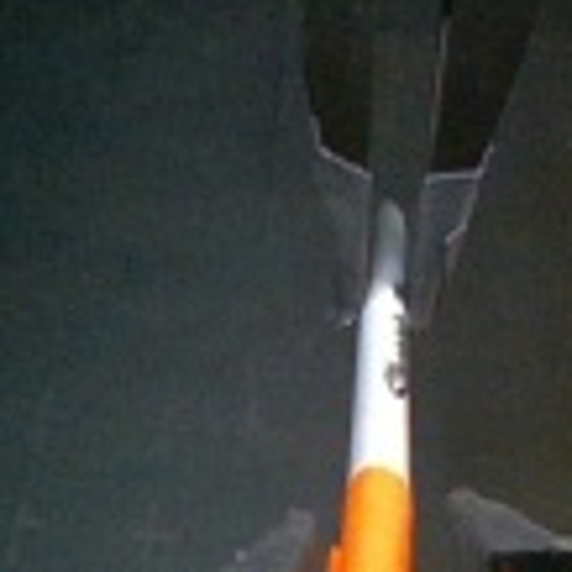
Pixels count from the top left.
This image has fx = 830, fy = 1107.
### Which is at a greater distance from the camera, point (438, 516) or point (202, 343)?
Point (202, 343).

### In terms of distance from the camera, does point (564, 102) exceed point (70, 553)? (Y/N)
Y.

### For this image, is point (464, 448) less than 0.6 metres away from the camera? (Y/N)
Y.

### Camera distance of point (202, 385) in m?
~0.366 metres.

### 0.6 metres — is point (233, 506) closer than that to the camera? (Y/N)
Y.

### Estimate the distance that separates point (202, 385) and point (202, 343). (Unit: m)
~0.018 metres.

